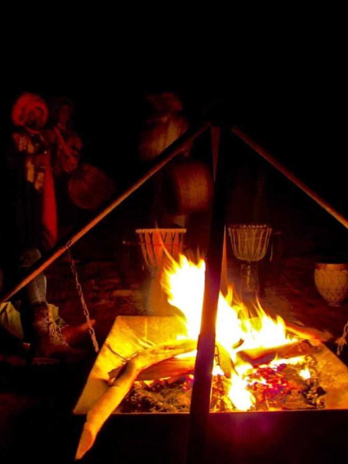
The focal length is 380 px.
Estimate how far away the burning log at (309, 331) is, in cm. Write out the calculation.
Endpoints: (285, 326), (332, 338)
Actual span ≈ 35.7 cm
Apparent span = √((332 - 285)² + (338 - 326)²) = 49 px
Distance from the camera = focal length × actual span / apparent span = 380 × 35.7 / 49 = 276.9 cm
